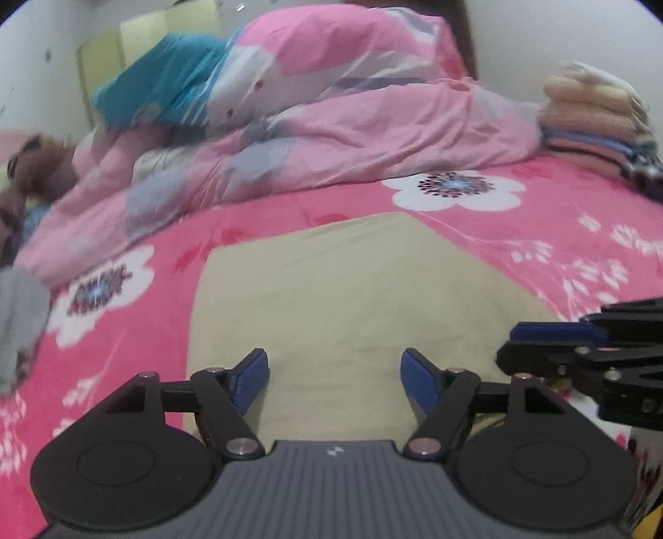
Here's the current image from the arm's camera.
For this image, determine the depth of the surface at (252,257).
10.5 inches
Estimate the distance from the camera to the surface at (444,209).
15.9 inches
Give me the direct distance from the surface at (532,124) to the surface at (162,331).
34.0 inches
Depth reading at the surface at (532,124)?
22.9 inches
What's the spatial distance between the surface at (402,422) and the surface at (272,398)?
2.5 inches
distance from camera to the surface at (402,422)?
5.1 inches
